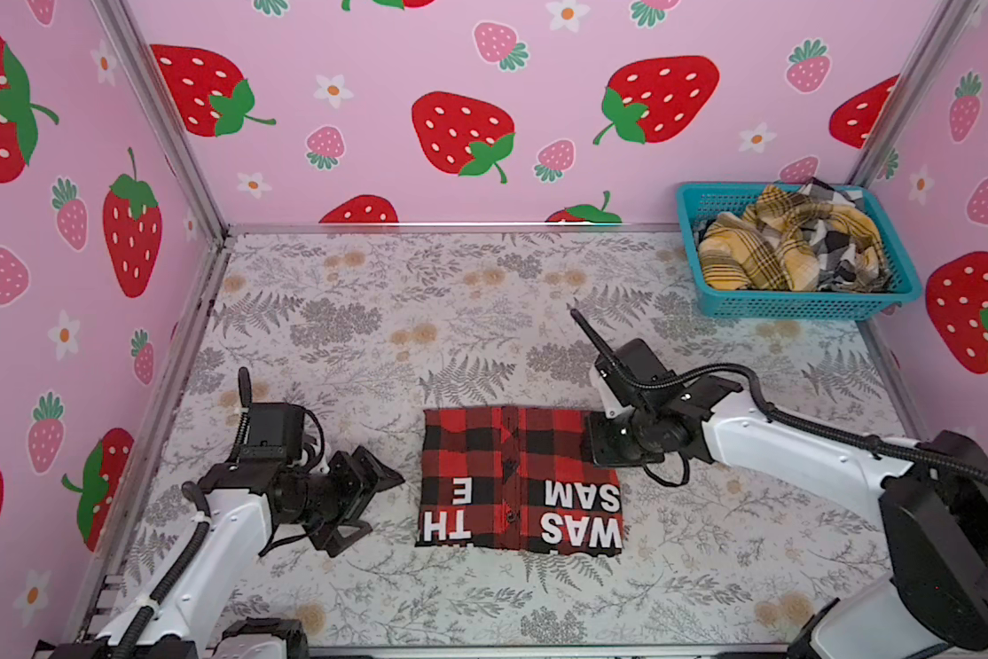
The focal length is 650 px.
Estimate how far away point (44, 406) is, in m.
0.797
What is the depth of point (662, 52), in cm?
100.6
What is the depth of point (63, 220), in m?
0.834
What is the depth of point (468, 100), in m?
1.060
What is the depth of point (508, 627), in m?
0.803
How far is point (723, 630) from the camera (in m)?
0.798
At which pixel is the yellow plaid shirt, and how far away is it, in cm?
(819, 237), 107.0 cm
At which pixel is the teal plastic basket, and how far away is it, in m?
(697, 202), 1.174 m
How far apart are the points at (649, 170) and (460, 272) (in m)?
0.389
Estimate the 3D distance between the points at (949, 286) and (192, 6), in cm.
118.4
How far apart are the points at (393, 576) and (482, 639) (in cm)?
13.9
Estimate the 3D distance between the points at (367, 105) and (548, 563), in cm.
75.8
